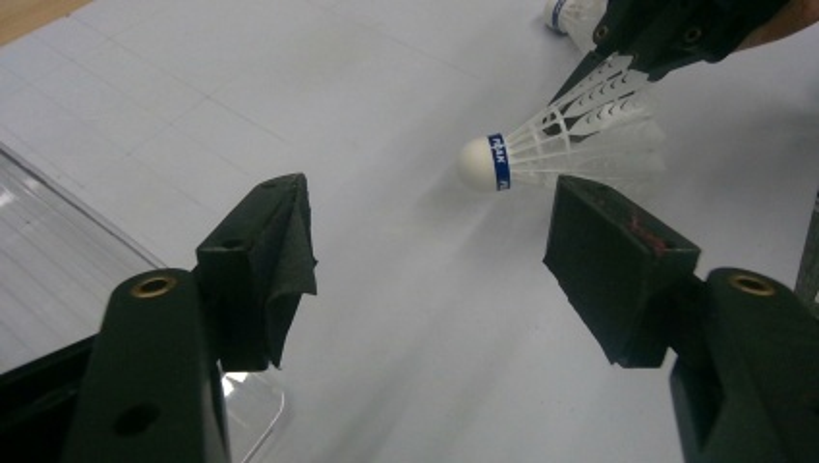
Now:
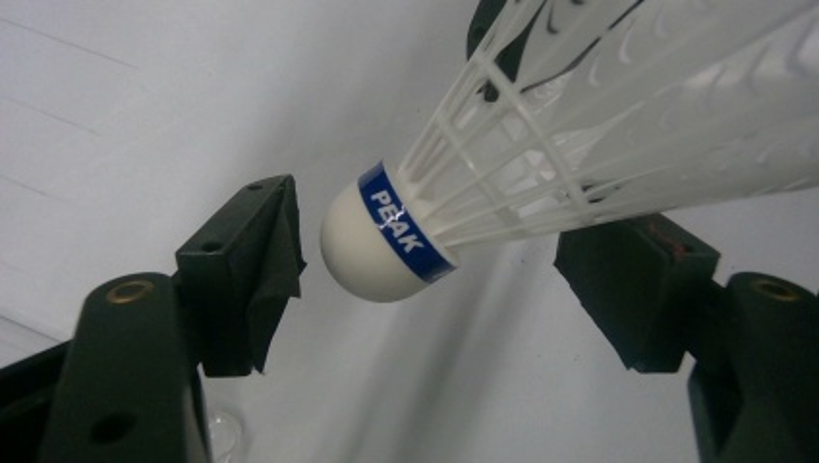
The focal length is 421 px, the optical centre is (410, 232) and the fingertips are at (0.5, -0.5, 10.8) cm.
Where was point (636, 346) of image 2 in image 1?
[598, 325]
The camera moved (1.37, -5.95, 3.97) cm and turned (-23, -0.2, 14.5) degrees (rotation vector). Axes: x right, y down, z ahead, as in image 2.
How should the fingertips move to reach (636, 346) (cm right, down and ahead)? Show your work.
Match in image 1: (598, 325)
Lens distortion: small
With the camera's turn undone = (598, 325) rotated by (23, 0.2, -14.5) degrees = (599, 104)
Disparity in y = 104 - 346 = -242 px
Pixels from centre = 104 - 232 = -128 px
Depth = (focal length * move down - pixels from centre * move ahead) / disparity = (421 * (-5.95) - (-128) * 3.97) / (-242) = (-2504.95 - (-508.16)) / (-242) = -1996.79 / (-242) = 8.3 cm
Right of the camera = (x - centre x) * depth / focal length = (636 - 410) * 8.3 / 421 = 4.5 cm
Down from the camera = (y - centre y) * depth / focal length = (346 - 232) * 8.3 / 421 = 2.2 cm
Offset = (right, down, depth) - fingertips = (4.5, 2.2, 8.3) - (0.5, -0.5, 10.8) = (4.0, 2.7, -2.5) cm
Between the fingers? no
